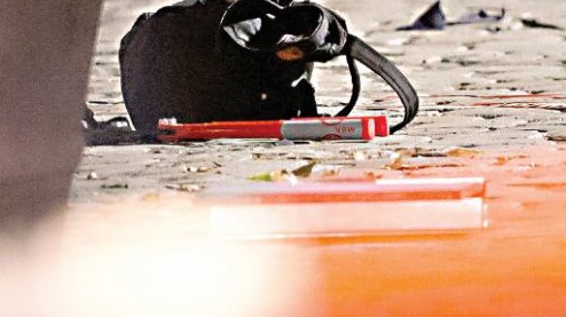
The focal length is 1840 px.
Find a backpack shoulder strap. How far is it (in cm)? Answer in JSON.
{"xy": [384, 73], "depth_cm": 202.4}
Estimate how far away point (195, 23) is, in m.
1.967
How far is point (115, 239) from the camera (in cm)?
144.9
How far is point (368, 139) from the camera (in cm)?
184.1
